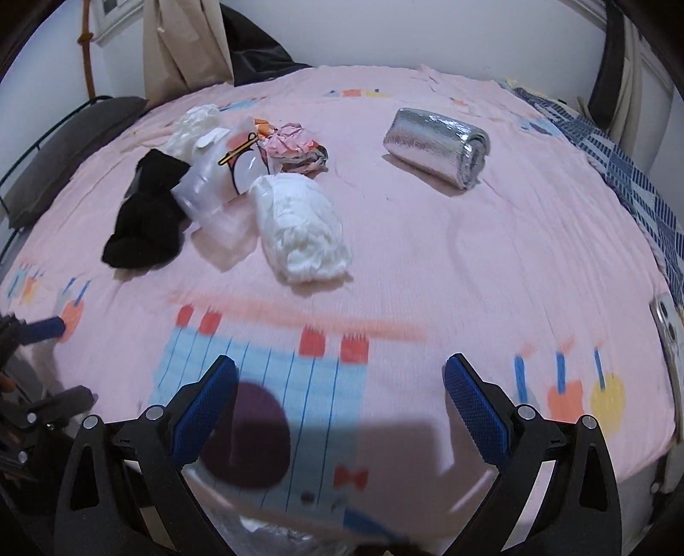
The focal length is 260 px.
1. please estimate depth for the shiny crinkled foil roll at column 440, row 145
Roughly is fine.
17 centimetres.
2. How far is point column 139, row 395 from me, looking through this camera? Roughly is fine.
11 centimetres.
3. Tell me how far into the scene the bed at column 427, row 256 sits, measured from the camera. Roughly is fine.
15 centimetres.
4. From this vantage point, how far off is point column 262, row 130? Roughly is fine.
20 centimetres.
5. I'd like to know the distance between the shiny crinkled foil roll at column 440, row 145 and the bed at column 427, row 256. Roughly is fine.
9 centimetres.
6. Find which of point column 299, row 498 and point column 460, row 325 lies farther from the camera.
Point column 460, row 325.
